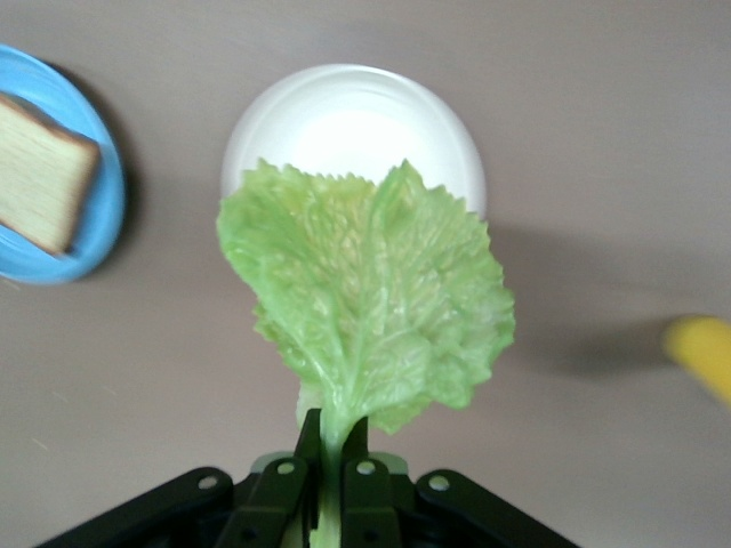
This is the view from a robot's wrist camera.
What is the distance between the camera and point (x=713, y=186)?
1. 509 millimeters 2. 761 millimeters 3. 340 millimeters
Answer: 3.
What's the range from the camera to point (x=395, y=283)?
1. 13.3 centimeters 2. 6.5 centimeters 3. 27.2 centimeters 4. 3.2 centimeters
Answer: 1.
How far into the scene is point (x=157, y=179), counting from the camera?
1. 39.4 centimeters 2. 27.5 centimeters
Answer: 1.
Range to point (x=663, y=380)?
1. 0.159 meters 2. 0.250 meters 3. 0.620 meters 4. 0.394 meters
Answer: 4.
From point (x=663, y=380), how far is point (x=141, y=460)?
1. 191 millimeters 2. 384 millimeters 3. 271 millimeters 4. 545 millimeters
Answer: 4.
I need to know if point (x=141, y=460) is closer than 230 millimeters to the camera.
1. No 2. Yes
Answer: 1.
